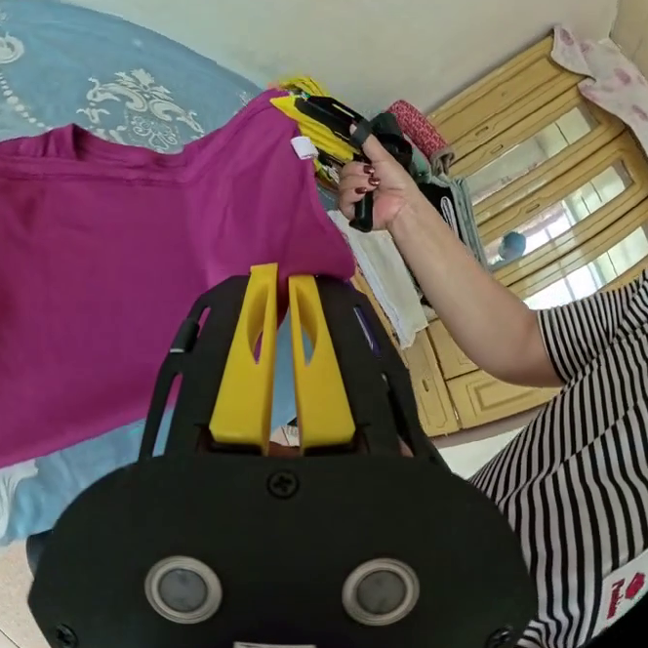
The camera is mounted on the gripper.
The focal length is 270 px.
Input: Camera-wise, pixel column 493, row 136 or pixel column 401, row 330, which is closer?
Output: Pixel column 401, row 330.
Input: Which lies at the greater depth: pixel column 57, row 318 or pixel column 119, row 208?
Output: Pixel column 119, row 208.
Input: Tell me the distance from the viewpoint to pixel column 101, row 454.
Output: 18.2 centimeters.
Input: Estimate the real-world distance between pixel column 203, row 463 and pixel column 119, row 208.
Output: 34.5 centimeters.
